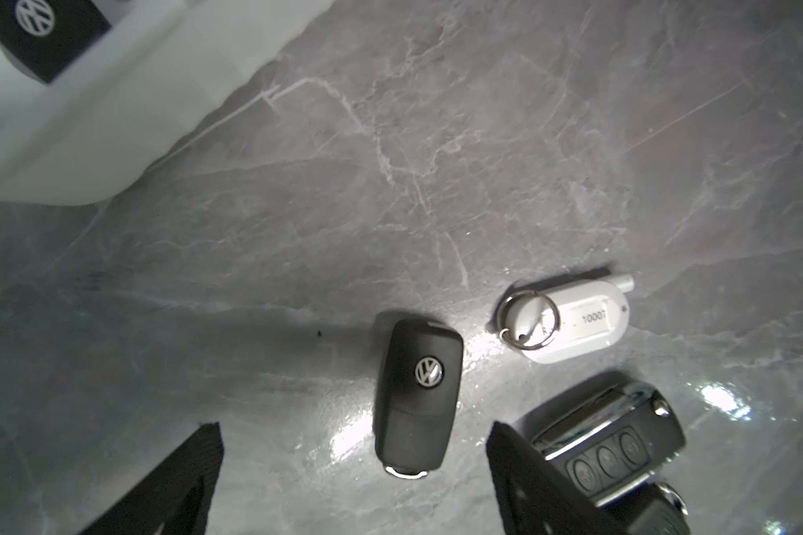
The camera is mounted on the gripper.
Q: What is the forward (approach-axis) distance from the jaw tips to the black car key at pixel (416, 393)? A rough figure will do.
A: That'd be 3 centimetres.
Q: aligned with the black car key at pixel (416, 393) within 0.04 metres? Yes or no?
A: Yes
